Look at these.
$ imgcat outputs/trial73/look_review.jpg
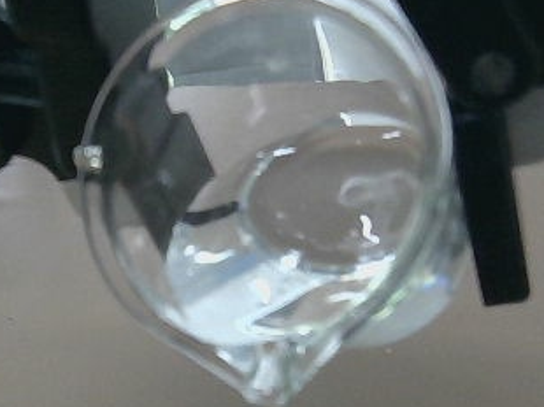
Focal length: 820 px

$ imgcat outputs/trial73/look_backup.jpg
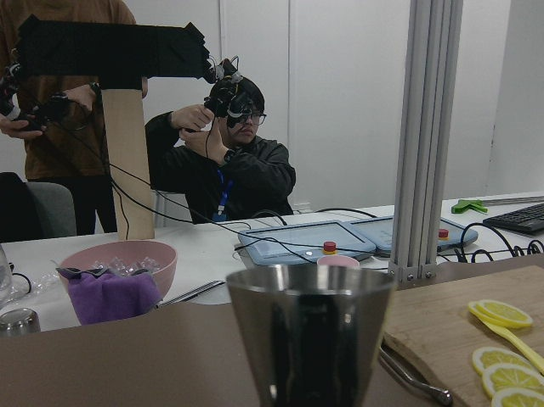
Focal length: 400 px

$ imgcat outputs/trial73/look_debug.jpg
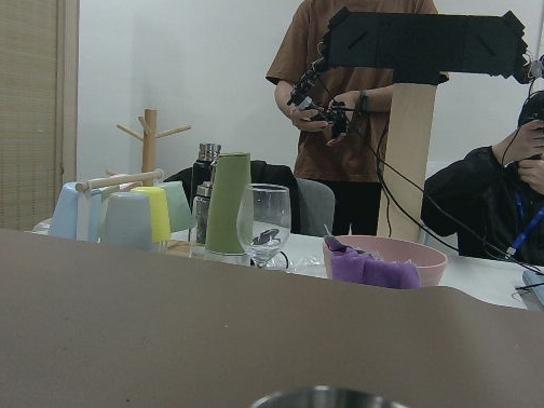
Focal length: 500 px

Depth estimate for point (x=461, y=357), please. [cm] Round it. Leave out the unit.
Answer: 42
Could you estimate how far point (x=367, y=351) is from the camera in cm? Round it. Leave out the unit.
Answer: 41
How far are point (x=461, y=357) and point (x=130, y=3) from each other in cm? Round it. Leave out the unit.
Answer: 264
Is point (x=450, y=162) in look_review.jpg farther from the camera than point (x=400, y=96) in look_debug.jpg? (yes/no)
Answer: no
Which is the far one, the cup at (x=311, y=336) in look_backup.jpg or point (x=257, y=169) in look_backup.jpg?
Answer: point (x=257, y=169) in look_backup.jpg
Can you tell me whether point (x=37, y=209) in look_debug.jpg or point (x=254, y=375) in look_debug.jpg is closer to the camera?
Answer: point (x=254, y=375) in look_debug.jpg
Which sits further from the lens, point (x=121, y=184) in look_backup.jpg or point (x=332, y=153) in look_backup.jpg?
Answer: point (x=332, y=153) in look_backup.jpg
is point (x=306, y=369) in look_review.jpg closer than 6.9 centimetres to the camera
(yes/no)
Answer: no
